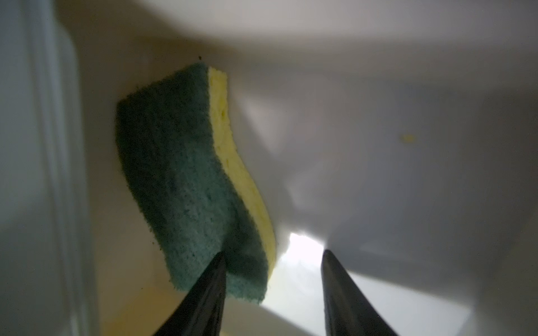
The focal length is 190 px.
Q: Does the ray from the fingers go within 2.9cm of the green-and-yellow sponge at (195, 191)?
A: no
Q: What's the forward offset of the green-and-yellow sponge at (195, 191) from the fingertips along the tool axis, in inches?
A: roughly 0.7in
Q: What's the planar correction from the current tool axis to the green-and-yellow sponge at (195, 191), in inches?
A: left by 1.5in / up by 1.2in
